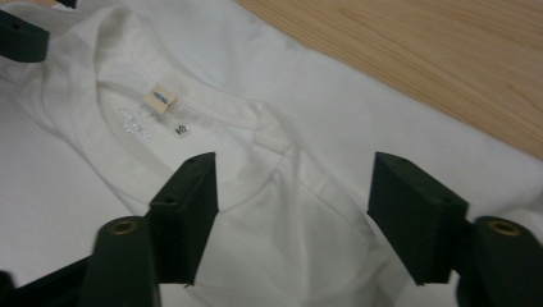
I'd like the distance from the camera to point x=360, y=266. I need it in millimetres. Answer in JSON.
Answer: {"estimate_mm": 96}
I'd like the distance from the camera to point x=277, y=13. I need it in millimetres. Answer in JSON.
Answer: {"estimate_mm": 202}
I'd like the distance from the camera to point x=64, y=259. I need it in millimetres. Answer in JSON.
Answer: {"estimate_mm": 130}
I'd like the distance from the camera to point x=165, y=51. I need it in millimetres. Answer in JSON.
Answer: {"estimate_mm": 174}
